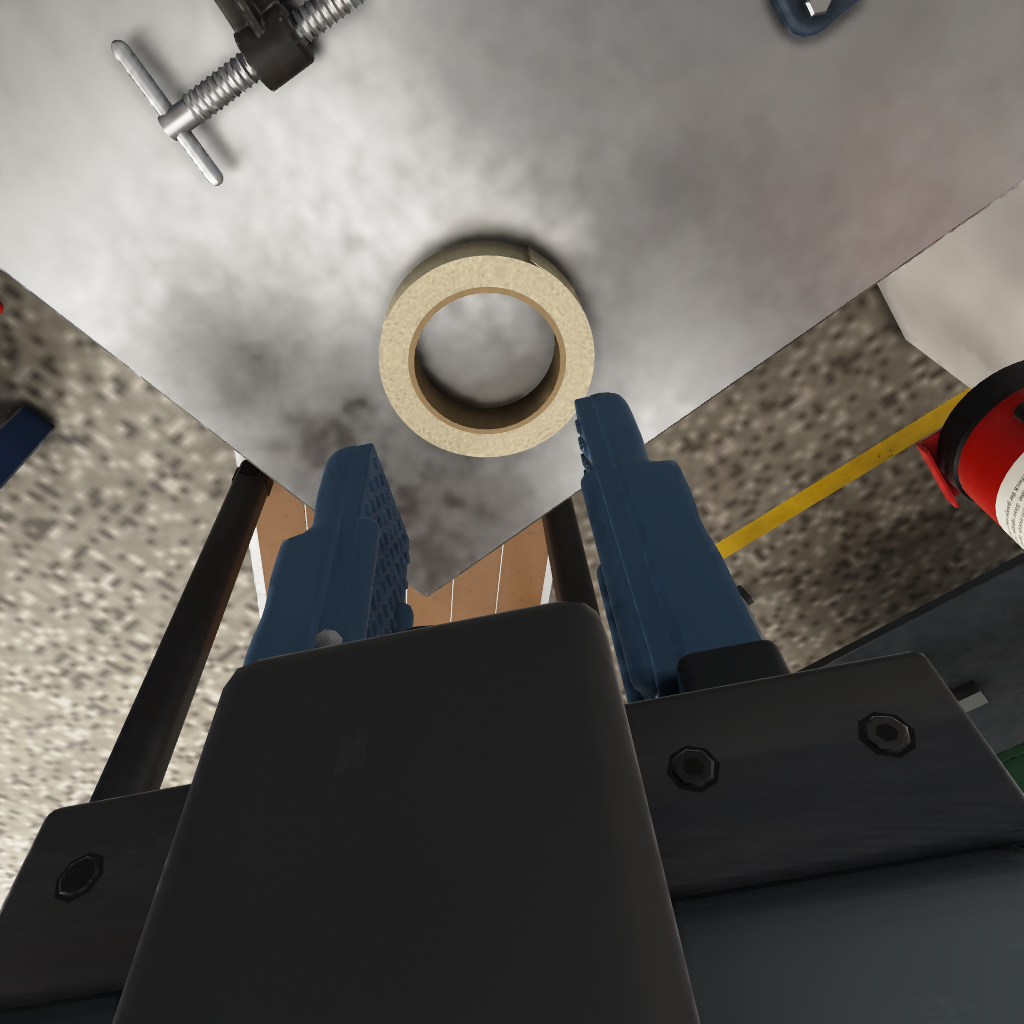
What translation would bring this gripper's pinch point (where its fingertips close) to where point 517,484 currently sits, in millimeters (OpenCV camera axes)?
(9, -9, 287)

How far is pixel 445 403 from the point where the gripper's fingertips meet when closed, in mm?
249

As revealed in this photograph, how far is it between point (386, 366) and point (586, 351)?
0.104 meters

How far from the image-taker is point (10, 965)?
6.4 cm

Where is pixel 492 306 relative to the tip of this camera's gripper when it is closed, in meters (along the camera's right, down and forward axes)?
(-0.005, -0.101, 0.219)

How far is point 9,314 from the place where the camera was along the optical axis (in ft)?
3.826

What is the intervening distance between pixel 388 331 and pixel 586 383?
107mm

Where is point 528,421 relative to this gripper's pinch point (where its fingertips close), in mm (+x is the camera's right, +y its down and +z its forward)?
(15, -41, 233)

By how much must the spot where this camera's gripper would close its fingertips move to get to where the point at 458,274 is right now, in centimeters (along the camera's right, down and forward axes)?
(-2.0, -10.6, 18.3)

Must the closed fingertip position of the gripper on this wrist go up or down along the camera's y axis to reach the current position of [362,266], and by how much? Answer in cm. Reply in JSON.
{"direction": "up", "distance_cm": 11.6}

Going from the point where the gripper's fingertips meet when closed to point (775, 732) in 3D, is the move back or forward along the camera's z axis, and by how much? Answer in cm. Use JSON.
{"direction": "back", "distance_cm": 9.1}

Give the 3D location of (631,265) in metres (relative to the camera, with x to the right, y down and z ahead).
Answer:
(0.062, -0.128, 0.370)

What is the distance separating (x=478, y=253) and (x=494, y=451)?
0.108m

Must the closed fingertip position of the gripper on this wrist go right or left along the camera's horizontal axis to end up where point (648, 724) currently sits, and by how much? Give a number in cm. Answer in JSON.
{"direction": "right", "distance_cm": 1.9}

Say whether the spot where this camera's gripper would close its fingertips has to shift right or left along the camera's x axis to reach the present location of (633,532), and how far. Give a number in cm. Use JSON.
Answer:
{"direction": "right", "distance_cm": 2.4}

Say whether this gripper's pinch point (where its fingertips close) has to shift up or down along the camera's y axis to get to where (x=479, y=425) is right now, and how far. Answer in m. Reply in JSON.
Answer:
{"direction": "up", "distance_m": 0.040}

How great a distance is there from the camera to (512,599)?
4.681 ft

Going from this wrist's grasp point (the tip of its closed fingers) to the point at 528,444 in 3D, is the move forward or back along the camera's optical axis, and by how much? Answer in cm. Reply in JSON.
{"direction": "forward", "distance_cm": 24.2}

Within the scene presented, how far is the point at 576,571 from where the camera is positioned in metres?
1.036

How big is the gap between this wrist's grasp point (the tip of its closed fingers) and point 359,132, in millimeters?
244
